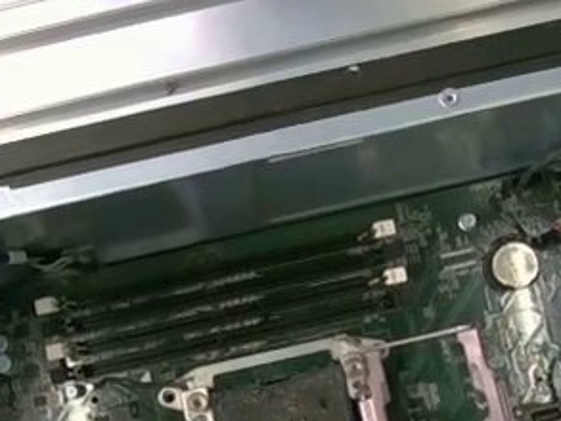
Q1. Tell me the distance between the camera and the point at [462, 402].
A1. 12.9 inches

Q2. Report the depth value at the point at [253, 351].
A2. 12.9 inches

Q3. How far is the point at [527, 240] to the point at [462, 402]?
A3. 3.1 inches

Q4. Say how far the point at [556, 88] is from the point at [54, 400].
A4. 9.4 inches

Q5. Which is the more distant of the point at [280, 356] and the point at [556, 88]?
A5. the point at [280, 356]

Q6. How far does the camera sit from the point at [54, 400]?
A6. 12.7 inches

Q7. Could you work out the distance between the point at [498, 186] and the point at [280, 356]?
A7. 4.9 inches

Q8. Quick one: depth of the point at [498, 186]?
A8. 13.6 inches

